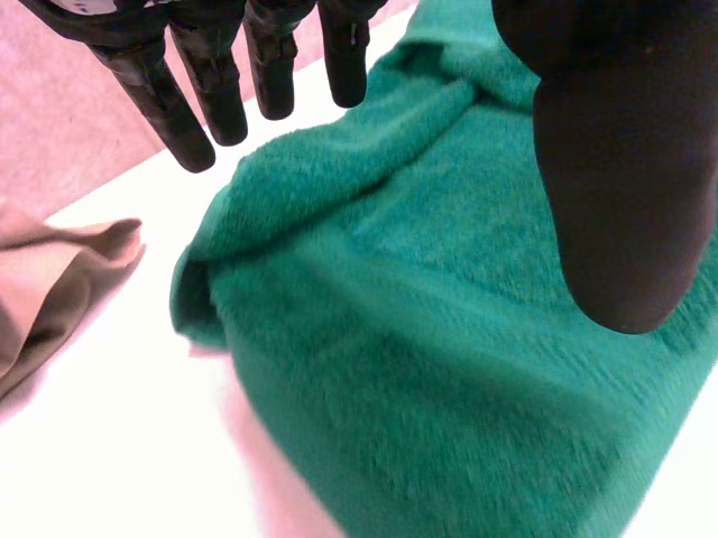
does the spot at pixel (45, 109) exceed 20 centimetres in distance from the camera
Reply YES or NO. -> YES
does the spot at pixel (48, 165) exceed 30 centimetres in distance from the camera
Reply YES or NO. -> YES
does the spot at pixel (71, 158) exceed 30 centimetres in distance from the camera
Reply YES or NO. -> YES
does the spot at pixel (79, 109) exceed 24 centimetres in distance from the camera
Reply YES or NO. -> YES
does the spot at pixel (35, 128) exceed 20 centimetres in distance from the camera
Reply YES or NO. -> YES
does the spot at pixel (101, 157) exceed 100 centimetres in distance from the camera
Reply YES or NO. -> NO
